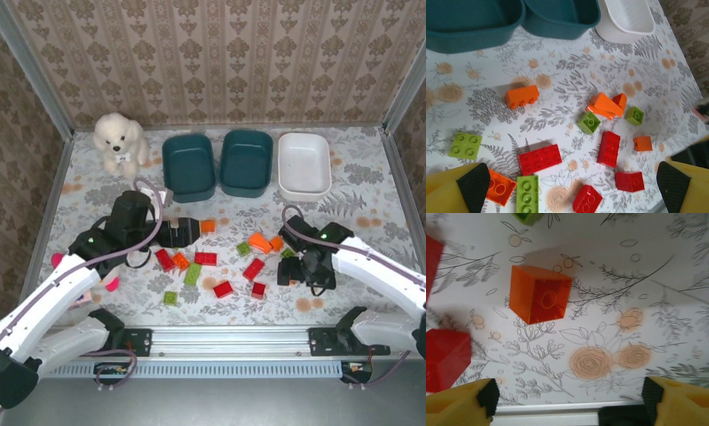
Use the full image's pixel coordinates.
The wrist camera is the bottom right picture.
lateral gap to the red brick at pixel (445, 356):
left: 4 inches
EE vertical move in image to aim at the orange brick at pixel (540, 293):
up
